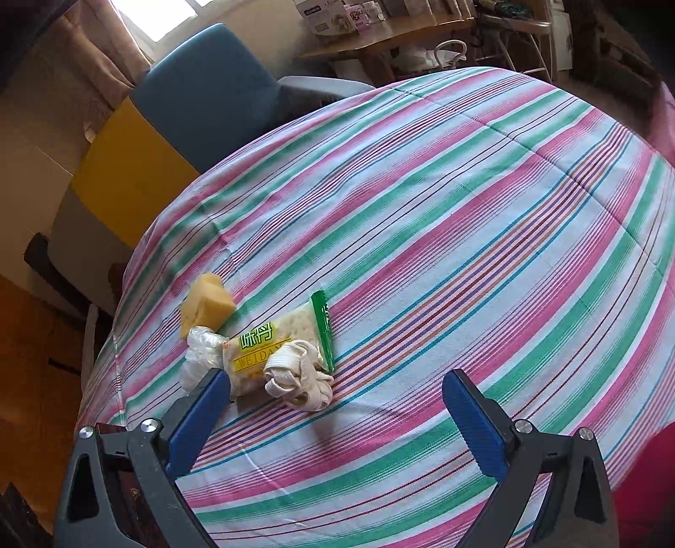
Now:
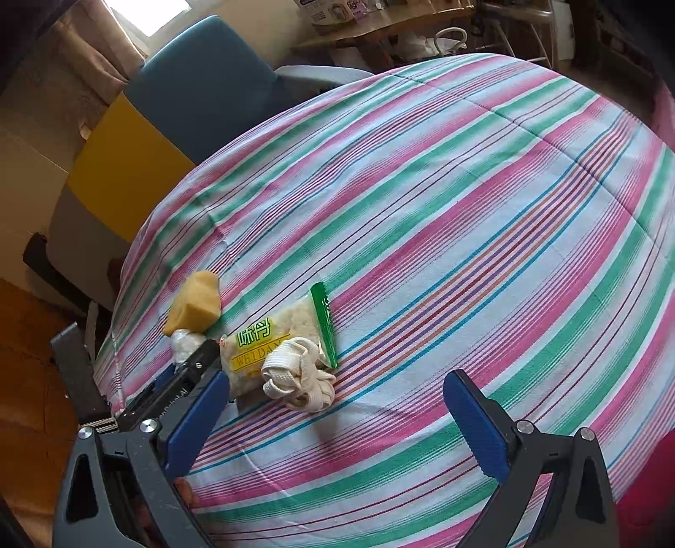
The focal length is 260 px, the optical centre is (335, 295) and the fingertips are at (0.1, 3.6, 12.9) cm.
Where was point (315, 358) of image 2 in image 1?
[314, 360]
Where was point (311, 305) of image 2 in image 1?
[312, 311]
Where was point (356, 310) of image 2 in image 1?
[353, 316]
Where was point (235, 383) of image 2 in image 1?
[236, 384]
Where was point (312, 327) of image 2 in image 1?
[312, 332]
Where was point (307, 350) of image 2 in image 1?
[306, 352]
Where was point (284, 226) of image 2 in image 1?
[287, 235]
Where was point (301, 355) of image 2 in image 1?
[301, 356]
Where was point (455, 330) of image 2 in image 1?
[446, 335]
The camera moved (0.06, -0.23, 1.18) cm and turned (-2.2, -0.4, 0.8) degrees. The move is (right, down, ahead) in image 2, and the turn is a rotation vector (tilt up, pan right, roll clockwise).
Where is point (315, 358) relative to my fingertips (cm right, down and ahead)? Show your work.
In image 1: (314, 360)
Lens distortion: small
Without the rotation = (314, 360) rotated by (2.2, 0.4, -0.8) degrees = (317, 350)
Disparity in y = 350 - 358 = -8 px, too small to triangulate
Estimated depth ≈ 15.4 cm
Right of the camera = (x - centre x) × depth / focal length = (315 - 335) × 15.4 / 260 = -1.2 cm
Down from the camera = (y - centre y) × depth / focal length = (358 - 295) × 15.4 / 260 = 3.7 cm
From the fingertips = (right, down, depth) - fingertips = (-1.2, 3.7, 15.4) - (0.1, 3.6, 12.9) = (-1.3, 0.1, 2.5) cm
Between the fingers? no
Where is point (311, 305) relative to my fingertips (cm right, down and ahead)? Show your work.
In image 1: (312, 311)
Lens distortion: small
Without the rotation = (312, 311) rotated by (2.2, 0.4, -0.8) degrees = (314, 301)
Disparity in y = 301 - 305 = -4 px, too small to triangulate
Estimated depth ≈ 18.4 cm
Right of the camera = (x - centre x) × depth / focal length = (311 - 335) × 18.4 / 260 = -1.7 cm
Down from the camera = (y - centre y) × depth / focal length = (305 - 295) × 18.4 / 260 = 0.7 cm
From the fingertips = (right, down, depth) - fingertips = (-1.7, 0.7, 18.4) - (0.1, 3.6, 12.9) = (-1.8, -2.9, 5.5) cm
Between the fingers? no
